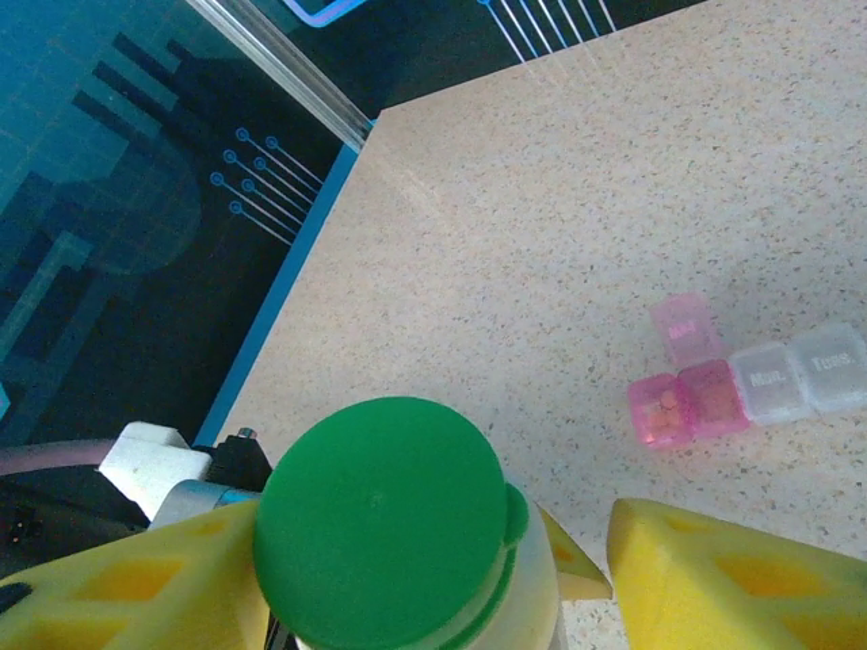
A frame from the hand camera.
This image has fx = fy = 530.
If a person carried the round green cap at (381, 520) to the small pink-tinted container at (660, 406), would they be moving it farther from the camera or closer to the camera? farther
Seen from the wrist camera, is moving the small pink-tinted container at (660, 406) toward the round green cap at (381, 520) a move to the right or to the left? left
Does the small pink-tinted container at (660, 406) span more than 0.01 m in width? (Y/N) Y.
